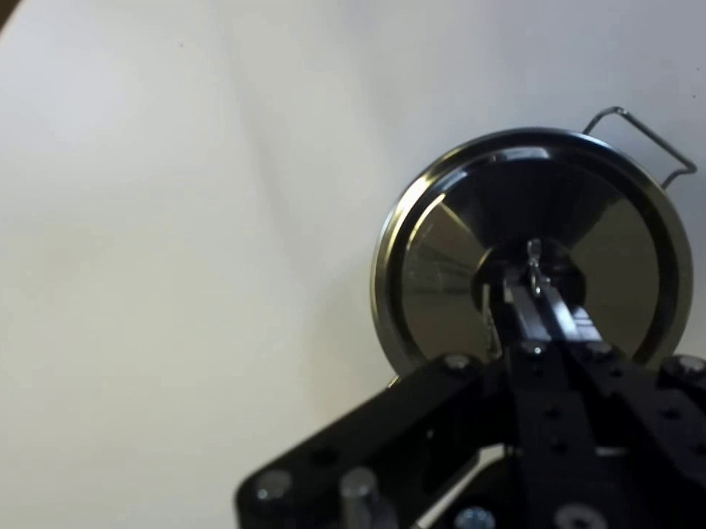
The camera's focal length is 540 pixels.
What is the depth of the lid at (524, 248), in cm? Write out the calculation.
Physical size ≈ 10.1 cm
Edge pixels: (375, 256), (687, 240)
Size in pixels = sqrt((687 - 375)^2 + (256 - 240)^2) = 312 px
Depth = focal length * physical size / size in pixels = 540 * 10.1 / 312 = 17.5 cm
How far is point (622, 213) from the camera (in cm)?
17.2
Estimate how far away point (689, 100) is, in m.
0.188
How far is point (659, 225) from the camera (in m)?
0.172
